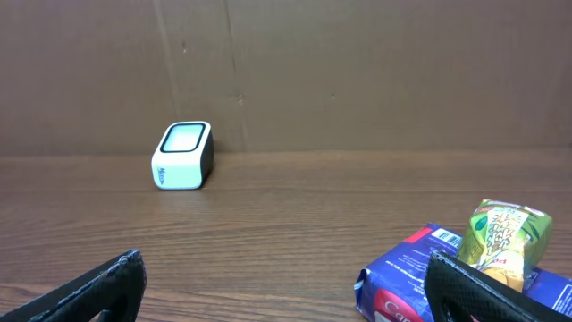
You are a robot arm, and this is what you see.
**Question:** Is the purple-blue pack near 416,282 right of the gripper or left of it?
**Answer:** Right, I think.

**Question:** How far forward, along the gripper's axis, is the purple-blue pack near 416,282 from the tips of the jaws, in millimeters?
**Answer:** Close to 101 mm.

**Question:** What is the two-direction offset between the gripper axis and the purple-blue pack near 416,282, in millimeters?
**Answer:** Move 107 mm to the right and 117 mm down.

